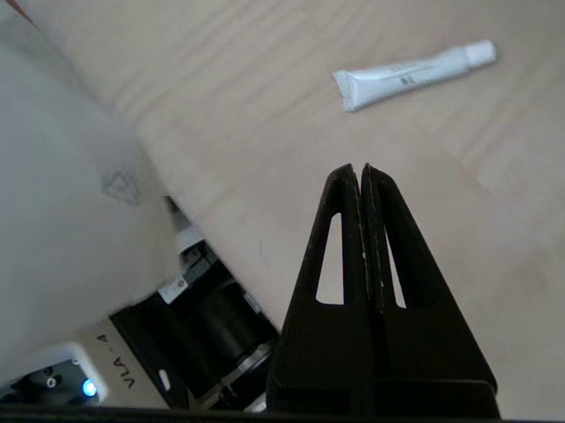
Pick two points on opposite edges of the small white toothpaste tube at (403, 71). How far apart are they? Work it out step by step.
True size ≈ 7.4 cm
Endpoints: (341, 92), (492, 42)
Apparent size = √((492 − 341)² + (92 − 42)²) = 159 px
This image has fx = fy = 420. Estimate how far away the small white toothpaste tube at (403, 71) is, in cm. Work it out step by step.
Depth = focal length × true size ÷ apparent size = 420 × 7.4 ÷ 159 = 19.5 cm
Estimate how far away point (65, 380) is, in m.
0.450
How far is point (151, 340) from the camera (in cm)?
47.8
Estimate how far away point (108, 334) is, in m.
0.432
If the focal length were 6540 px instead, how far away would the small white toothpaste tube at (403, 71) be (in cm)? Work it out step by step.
Depth = focal length × true size ÷ apparent size = 6540 × 7.4 ÷ 159 = 304.4 cm
